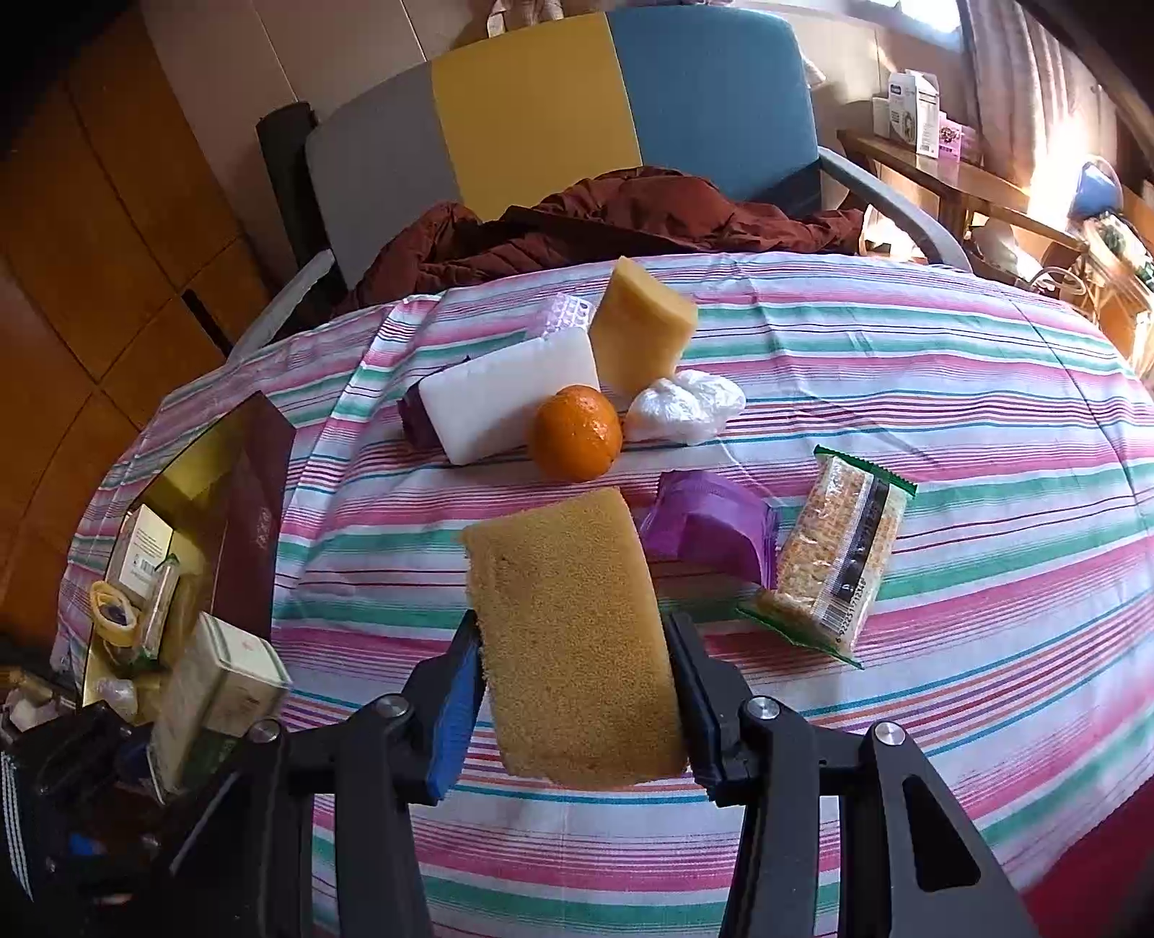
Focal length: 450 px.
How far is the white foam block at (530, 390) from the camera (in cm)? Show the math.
Physical size: about 9.7 cm
Edges: (433, 425), (595, 367)
Size in the image = sqrt((595 - 433)^2 + (425 - 367)^2) = 172 px
Depth = focal length * physical size / size in the image = 450 * 9.7 / 172 = 25.4 cm
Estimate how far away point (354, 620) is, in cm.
22.0
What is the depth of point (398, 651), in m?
0.206
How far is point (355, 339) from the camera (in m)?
0.417
